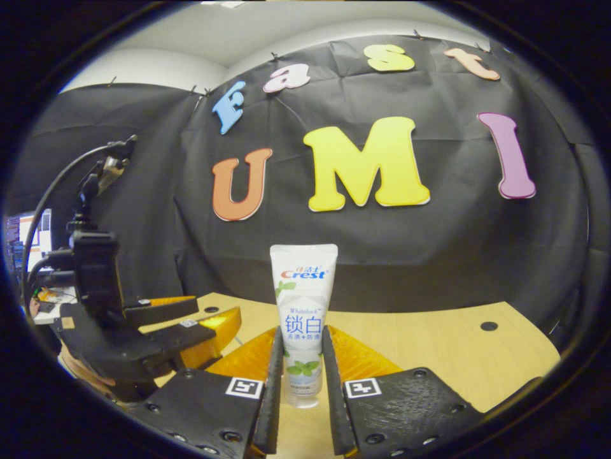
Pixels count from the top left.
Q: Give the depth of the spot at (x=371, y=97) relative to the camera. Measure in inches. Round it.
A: About 21 inches.
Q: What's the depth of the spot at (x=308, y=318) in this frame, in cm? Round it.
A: I'd estimate 11 centimetres.
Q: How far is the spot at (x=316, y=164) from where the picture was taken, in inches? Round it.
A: Its depth is about 25 inches.
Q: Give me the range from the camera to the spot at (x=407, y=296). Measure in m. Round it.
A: 0.50 metres, roughly.
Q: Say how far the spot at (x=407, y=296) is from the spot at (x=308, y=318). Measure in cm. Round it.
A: approx 51 centimetres
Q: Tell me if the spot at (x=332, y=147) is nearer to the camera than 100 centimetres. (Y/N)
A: Y
